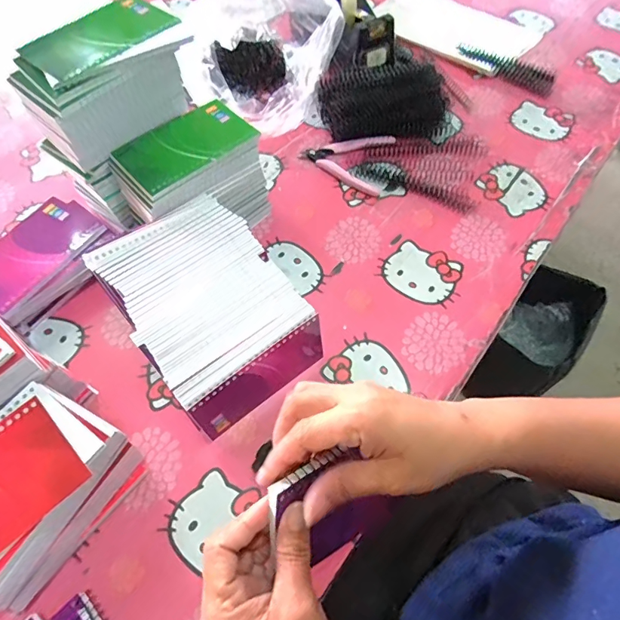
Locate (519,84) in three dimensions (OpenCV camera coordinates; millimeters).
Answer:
(314, -338, 654)

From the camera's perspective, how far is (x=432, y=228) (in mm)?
517

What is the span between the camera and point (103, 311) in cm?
46.4

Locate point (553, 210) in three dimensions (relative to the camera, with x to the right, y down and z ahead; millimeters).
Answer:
(293, -119, 525)

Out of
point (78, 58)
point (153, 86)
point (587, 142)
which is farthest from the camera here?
point (587, 142)

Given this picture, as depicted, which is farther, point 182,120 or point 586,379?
point 586,379

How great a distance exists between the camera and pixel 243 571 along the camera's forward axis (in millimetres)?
266

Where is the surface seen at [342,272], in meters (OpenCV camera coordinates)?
(0.036, -0.042, 0.486)

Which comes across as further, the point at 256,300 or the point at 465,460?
the point at 256,300

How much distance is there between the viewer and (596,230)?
1503 millimetres

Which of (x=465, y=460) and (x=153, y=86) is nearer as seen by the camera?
(x=465, y=460)

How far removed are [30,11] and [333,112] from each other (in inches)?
25.33

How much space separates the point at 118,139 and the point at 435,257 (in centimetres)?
35.7

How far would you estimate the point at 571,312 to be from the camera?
1.087 metres

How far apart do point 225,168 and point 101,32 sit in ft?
0.518

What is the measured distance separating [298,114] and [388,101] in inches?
5.01

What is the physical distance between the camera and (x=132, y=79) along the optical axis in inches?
16.04

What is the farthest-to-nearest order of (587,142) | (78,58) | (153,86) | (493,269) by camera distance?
(587,142)
(493,269)
(153,86)
(78,58)

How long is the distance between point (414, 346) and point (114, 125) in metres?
0.367

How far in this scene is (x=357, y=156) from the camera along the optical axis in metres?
0.569

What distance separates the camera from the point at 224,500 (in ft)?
1.219

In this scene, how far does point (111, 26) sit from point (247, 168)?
174mm

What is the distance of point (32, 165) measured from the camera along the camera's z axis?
0.576 m
